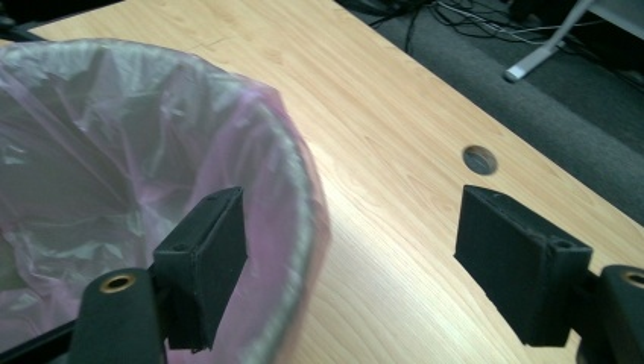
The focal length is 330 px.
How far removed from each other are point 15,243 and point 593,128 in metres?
1.88

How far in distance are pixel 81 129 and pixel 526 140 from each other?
153.7cm

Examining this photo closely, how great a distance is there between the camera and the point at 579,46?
1.71 meters

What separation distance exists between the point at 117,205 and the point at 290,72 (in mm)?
311

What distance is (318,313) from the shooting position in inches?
12.43

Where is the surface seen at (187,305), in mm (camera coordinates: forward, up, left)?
(68, -26, 28)

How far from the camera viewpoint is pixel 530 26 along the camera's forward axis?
176.2cm

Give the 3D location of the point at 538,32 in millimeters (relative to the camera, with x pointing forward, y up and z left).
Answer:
(1753, 800, -1162)

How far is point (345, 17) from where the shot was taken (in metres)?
0.57

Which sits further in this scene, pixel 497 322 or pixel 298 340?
pixel 497 322

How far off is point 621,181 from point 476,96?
653mm

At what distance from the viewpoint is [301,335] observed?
0.30 meters

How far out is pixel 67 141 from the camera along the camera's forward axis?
8.15 inches

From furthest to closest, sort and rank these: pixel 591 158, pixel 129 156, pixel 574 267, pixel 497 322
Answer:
pixel 591 158 → pixel 497 322 → pixel 129 156 → pixel 574 267

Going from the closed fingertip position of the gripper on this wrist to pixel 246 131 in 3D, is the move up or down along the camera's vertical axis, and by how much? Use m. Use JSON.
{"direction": "up", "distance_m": 0.035}

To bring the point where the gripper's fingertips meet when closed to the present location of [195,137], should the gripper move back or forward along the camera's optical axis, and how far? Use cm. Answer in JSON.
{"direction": "forward", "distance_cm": 9.7}

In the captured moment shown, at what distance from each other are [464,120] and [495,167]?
0.272 ft

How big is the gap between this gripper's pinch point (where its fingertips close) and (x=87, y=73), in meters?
0.18

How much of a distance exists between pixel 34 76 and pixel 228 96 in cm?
10.8

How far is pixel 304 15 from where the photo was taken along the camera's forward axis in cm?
55.3

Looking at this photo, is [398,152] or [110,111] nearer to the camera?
[110,111]

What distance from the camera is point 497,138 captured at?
463 millimetres

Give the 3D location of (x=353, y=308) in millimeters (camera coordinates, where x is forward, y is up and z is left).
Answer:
(322, -124, -31)

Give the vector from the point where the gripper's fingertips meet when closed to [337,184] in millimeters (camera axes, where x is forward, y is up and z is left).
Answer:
(279, 4, -11)

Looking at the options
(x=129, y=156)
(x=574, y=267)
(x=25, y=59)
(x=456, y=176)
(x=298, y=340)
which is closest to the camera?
(x=574, y=267)

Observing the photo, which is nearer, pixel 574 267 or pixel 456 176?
pixel 574 267

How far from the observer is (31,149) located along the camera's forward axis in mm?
203
